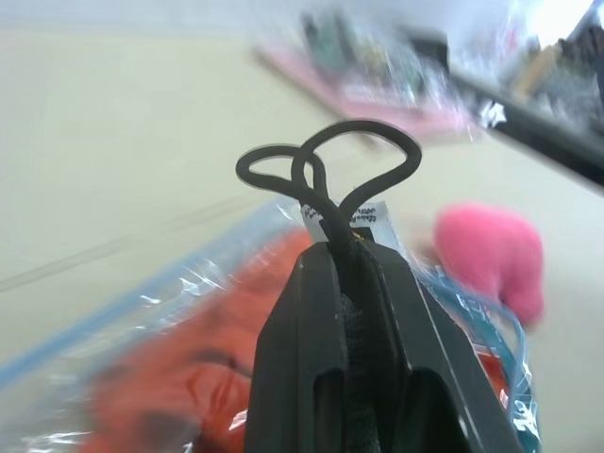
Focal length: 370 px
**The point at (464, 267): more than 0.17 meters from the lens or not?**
yes

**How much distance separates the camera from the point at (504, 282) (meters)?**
roughly 0.285 meters

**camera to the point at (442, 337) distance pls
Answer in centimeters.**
roughly 6.2 centimeters

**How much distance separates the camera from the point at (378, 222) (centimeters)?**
roughly 10.8 centimeters

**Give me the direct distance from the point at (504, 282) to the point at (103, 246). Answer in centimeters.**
roughly 28.4 centimeters

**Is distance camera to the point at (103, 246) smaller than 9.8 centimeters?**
no

